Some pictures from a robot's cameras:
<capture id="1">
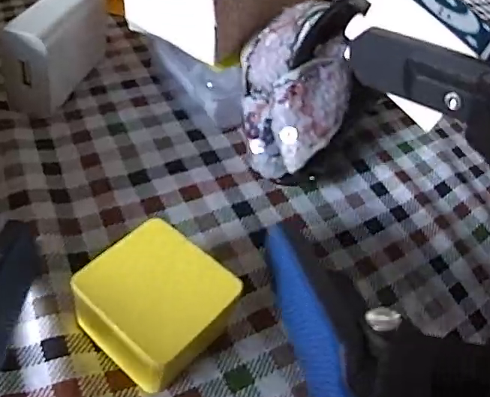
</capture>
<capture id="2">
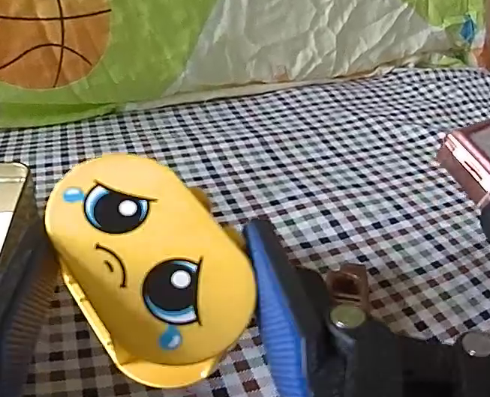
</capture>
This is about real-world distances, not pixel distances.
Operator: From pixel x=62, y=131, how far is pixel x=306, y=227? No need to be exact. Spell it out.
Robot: Twenty-five centimetres
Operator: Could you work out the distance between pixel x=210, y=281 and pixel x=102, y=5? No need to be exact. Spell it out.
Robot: Thirty-two centimetres
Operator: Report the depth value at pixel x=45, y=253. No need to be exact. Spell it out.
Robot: Ten centimetres
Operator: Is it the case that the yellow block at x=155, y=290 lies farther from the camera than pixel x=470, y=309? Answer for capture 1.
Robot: No
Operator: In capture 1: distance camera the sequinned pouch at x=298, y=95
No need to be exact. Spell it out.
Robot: Thirteen centimetres
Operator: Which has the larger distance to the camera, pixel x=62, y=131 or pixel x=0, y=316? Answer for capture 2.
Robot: Pixel x=62, y=131
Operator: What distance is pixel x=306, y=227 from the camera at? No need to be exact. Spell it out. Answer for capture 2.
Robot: Thirty centimetres
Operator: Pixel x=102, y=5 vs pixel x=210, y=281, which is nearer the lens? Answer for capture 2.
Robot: Pixel x=210, y=281
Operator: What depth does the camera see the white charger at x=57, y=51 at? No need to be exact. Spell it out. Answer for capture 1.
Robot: Fourteen centimetres
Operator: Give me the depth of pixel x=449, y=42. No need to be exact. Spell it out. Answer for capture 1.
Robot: Twelve centimetres
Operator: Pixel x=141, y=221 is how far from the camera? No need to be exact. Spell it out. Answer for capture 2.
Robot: Eleven centimetres
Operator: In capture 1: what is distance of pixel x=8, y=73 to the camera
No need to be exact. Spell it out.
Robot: Fifteen centimetres
